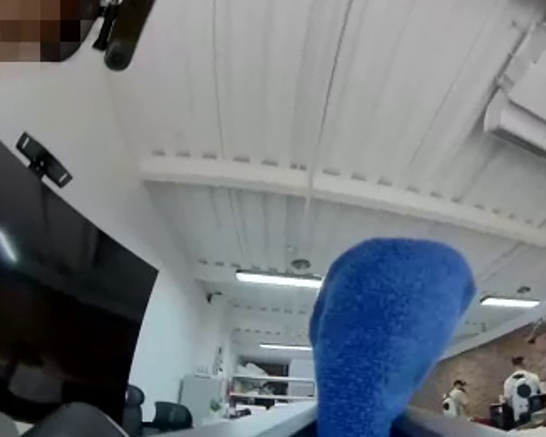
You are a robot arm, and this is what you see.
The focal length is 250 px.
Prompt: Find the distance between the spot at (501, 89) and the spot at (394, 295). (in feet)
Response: about 5.8 feet

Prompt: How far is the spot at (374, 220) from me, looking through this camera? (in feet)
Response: about 7.6 feet

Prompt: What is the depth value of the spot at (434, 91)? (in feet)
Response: about 4.4 feet

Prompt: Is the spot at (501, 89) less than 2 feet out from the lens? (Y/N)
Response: N

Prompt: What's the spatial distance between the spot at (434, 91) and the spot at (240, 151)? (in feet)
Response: about 4.7 feet

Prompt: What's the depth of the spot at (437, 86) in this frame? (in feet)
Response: about 4.3 feet

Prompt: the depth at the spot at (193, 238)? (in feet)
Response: about 10.1 feet

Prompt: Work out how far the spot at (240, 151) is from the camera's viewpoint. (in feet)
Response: about 6.8 feet

